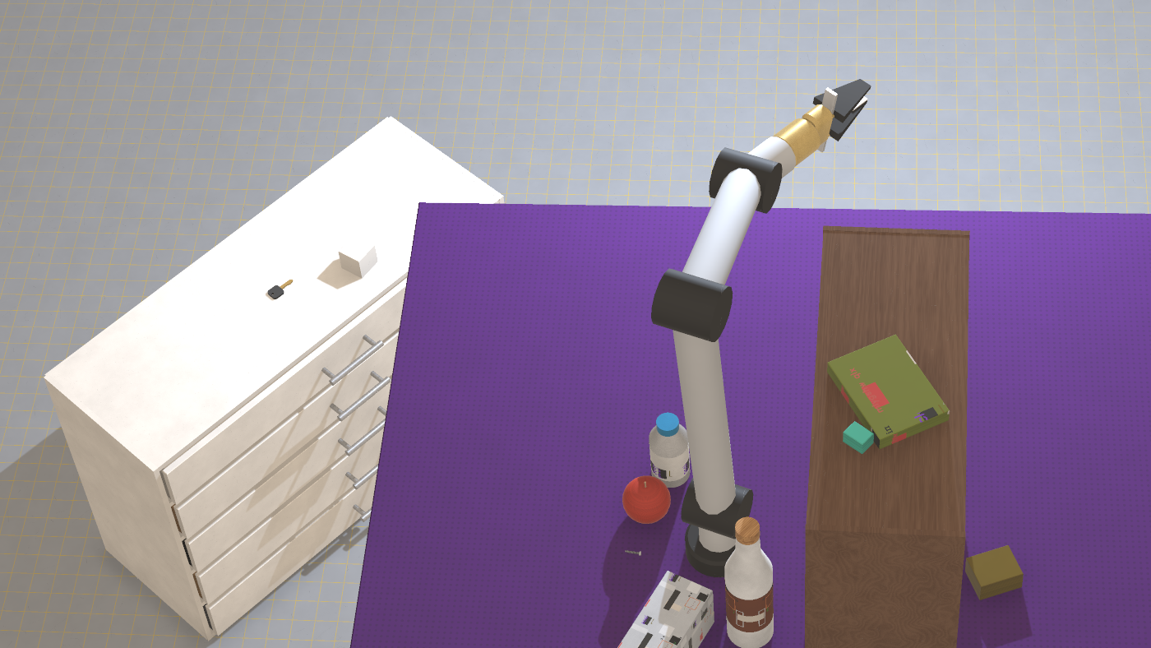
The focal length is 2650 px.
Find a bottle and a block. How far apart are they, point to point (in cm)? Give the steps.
Bottle: at (749, 589), depth ≈ 328.1 cm
Block: at (858, 437), depth ≈ 299.6 cm
Gap across the image ≈ 22.6 cm
Depth gap = 328.1 − 299.6 = 28.5 cm
Total distance = √(gap across the image² + depth gap²) = √(22.6² + 28.5²) = 36.4 cm
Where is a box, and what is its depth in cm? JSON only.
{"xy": [888, 391], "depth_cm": 303.3}
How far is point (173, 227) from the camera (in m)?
5.036
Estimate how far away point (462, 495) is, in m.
3.570
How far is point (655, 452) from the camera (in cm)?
350.5
